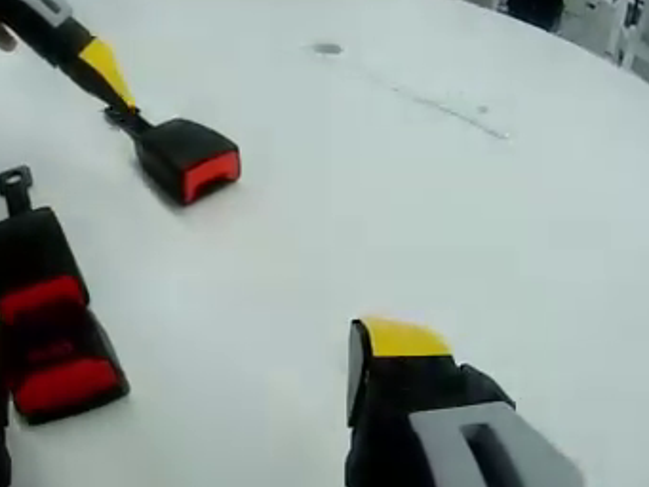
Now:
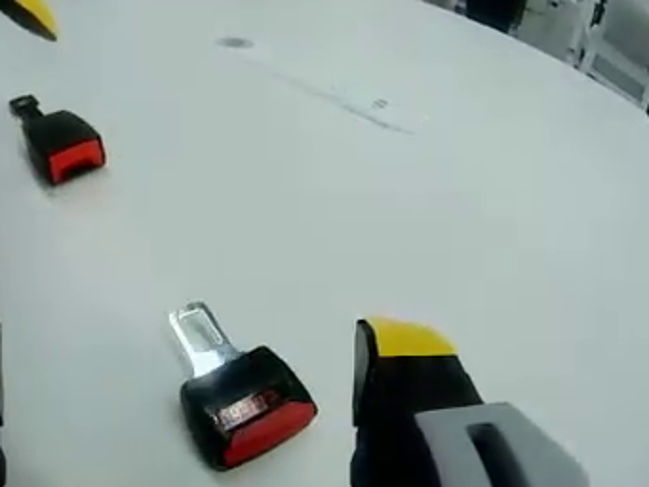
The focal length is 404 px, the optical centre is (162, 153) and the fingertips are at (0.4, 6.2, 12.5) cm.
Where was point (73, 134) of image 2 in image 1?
[207, 146]
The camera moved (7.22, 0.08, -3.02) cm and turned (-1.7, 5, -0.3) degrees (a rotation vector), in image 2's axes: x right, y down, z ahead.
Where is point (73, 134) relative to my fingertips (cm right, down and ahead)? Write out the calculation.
In image 1: (207, 146)
Lens distortion: small
With the camera's turn undone = (207, 146) rotated by (1.7, -5, 0.3) degrees = (172, 134)
Shift in x = 172 - 73 = 99 px
Pixels from centre = 172 - 162 = 10 px
Depth = (focal length * move right - pixels from centre * move ahead) / shift = (404 * 7.22 - 10 * (-3.02)) / 99 = (2916.88 - (-30.2)) / 99 = 2947.08 / 99 = 29.8 cm
Right of the camera = (x - centre x) * depth / focal length = (73 - 162) * 29.8 / 404 = -6.6 cm
Down from the camera = (y - centre y) * depth / focal length = (134 - 153) * 29.8 / 404 = -1.4 cm
From the fingertips = (right, down, depth) - fingertips = (-6.6, -1.4, 29.8) - (0.4, 6.2, 12.5) = (-7.0, -7.6, 17.3) cm
Is that point where the fingertips would close? no
